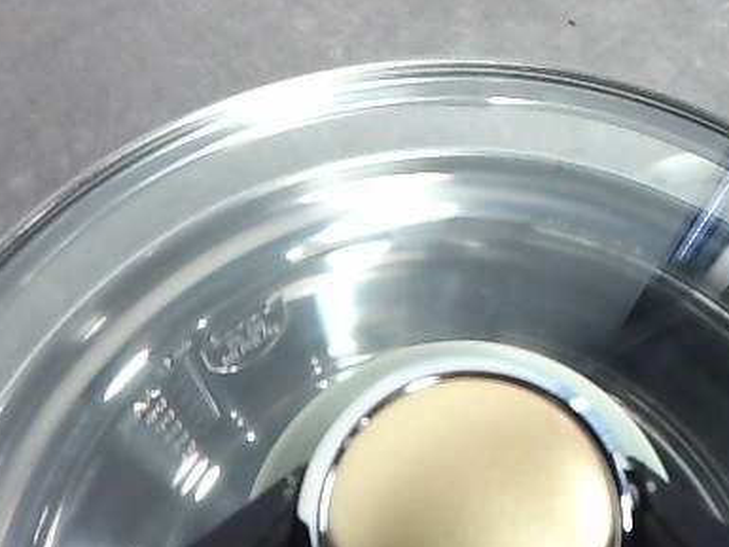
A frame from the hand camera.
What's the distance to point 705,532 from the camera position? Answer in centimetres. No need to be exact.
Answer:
Its depth is about 10 cm.
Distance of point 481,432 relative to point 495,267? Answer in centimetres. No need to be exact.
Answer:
That's roughly 9 cm.
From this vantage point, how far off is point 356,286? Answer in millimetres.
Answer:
It's about 197 mm away.
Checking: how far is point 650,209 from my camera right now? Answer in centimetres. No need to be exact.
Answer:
The camera is 19 cm from point 650,209.
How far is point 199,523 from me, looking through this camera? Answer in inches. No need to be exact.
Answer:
The depth is 8 in.
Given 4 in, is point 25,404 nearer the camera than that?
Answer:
no
